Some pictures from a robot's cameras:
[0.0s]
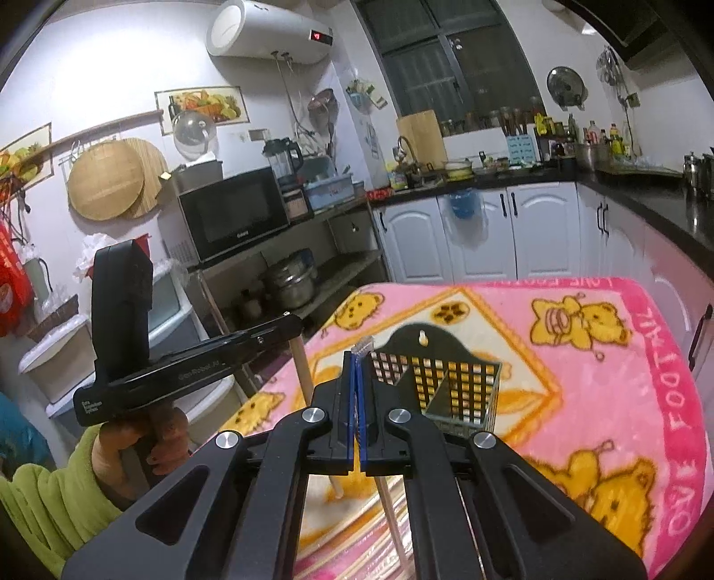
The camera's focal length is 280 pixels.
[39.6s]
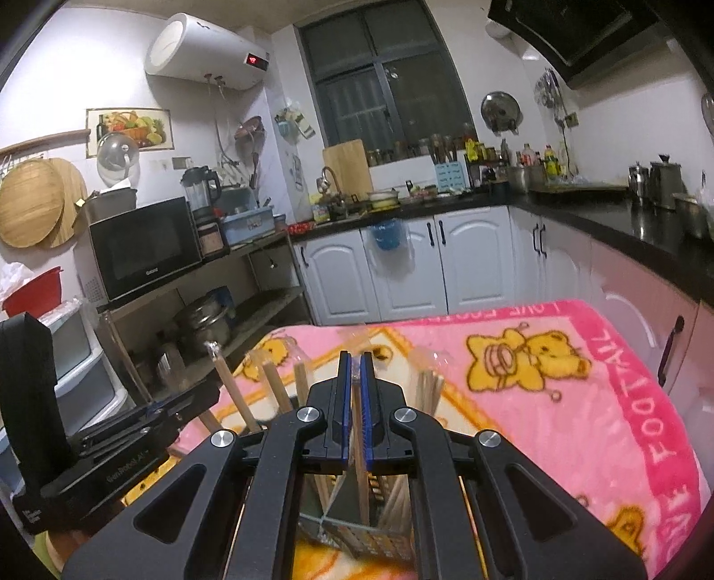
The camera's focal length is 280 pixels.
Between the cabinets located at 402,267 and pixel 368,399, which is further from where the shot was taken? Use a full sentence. Seen from the camera, of pixel 368,399 and the cabinets located at 402,267 the further one is the cabinets located at 402,267.
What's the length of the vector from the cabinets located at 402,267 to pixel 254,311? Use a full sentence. Pixel 254,311 lies at a distance from the cabinets located at 402,267 of about 2.8 feet.
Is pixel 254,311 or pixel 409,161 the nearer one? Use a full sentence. For pixel 254,311 versus pixel 409,161, closer to the camera is pixel 254,311.
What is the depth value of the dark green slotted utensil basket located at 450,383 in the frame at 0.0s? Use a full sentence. In camera coordinates, the dark green slotted utensil basket located at 450,383 in the frame at 0.0s has a depth of 0.9 feet.
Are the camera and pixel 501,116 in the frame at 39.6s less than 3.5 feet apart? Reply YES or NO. NO
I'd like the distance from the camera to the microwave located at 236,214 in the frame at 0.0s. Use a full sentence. The image puts the microwave located at 236,214 in the frame at 0.0s at a depth of 3.0 feet.
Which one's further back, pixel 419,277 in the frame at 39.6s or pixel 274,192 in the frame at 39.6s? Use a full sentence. Of pixel 419,277 in the frame at 39.6s and pixel 274,192 in the frame at 39.6s, the one with the larger depth is pixel 274,192 in the frame at 39.6s.
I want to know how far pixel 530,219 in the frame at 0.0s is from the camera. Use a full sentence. The range from the camera to pixel 530,219 in the frame at 0.0s is 4.0 feet.
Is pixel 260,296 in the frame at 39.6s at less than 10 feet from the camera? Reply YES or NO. YES
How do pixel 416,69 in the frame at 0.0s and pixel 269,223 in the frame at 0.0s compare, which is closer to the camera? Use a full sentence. Between pixel 416,69 in the frame at 0.0s and pixel 269,223 in the frame at 0.0s, the one that comes first in depth is pixel 269,223 in the frame at 0.0s.
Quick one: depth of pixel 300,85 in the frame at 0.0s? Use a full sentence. Looking through the camera, pixel 300,85 in the frame at 0.0s is about 5.2 feet away.
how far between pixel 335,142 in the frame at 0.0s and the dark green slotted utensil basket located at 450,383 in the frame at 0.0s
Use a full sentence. The distance from pixel 335,142 in the frame at 0.0s to the dark green slotted utensil basket located at 450,383 in the frame at 0.0s is 6.6 feet.
